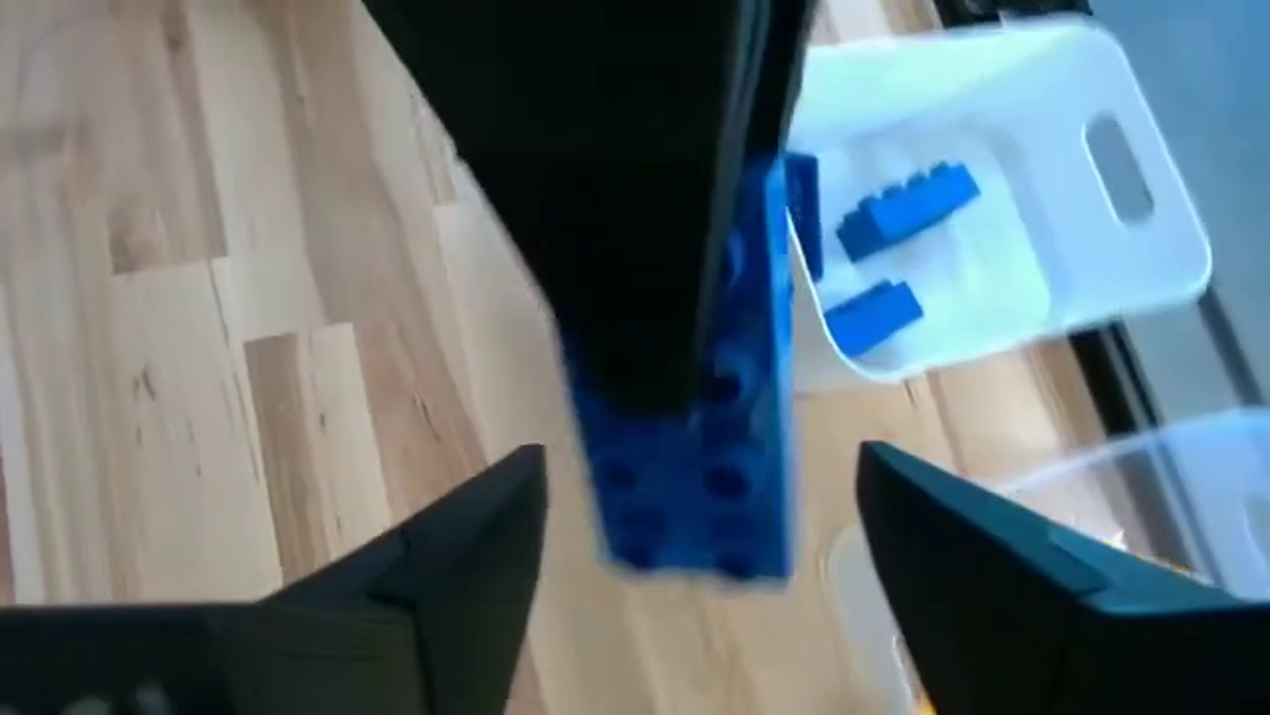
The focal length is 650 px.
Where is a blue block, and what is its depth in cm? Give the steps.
Position in the image: (919, 201)
Opposite edges: (895, 186), (918, 232)
Size in the image = sqrt((918 - 895)^2 + (232 - 186)^2) = 51 px
Real size: about 2.6 cm
Depth = focal length * real size / size in the image = 650 * 2.6 / 51 = 33.1 cm
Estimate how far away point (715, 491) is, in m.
0.10
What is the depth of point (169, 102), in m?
0.29
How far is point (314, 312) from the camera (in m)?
0.28
